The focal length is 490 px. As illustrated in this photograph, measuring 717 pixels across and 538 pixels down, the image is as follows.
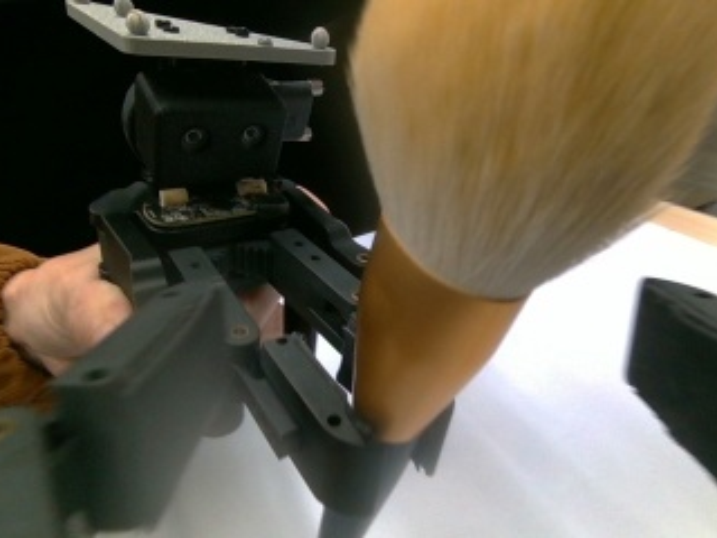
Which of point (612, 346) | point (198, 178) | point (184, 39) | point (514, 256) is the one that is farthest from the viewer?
point (612, 346)

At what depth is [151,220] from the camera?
0.14m

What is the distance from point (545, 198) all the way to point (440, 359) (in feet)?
0.09

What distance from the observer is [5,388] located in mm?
225

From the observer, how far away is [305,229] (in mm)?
180

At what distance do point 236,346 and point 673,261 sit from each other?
418mm

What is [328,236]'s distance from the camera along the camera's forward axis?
170mm

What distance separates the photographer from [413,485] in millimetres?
252

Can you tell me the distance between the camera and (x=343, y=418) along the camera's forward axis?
8.2cm

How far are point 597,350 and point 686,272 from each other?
0.13 metres

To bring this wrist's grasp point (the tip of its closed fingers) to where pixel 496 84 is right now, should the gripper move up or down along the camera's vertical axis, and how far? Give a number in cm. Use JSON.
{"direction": "up", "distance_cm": 2.1}

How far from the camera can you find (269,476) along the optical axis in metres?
0.27

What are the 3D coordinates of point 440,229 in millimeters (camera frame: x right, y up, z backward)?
(9, 4, -51)

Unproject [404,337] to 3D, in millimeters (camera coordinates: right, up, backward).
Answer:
(6, -9, -63)

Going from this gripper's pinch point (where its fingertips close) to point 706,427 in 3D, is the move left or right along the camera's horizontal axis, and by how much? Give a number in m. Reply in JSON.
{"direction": "right", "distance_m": 0.048}

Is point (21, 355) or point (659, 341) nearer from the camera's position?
point (659, 341)

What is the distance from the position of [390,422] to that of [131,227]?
10.7 centimetres

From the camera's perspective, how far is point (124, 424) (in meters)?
0.08

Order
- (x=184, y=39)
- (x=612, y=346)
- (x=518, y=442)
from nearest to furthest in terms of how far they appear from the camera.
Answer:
(x=184, y=39) → (x=518, y=442) → (x=612, y=346)

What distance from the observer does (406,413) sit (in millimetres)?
73

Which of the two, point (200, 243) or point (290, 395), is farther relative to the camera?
point (200, 243)

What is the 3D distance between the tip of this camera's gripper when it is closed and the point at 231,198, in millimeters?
88

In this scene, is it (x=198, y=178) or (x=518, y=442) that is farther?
(x=518, y=442)

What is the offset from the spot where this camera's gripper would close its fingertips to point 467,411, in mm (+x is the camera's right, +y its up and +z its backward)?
(51, -79, -178)

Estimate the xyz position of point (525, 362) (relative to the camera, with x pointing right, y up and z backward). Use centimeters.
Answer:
(11.1, -6.2, -31.8)

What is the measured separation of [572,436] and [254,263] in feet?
0.66

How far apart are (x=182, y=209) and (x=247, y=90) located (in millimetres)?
44
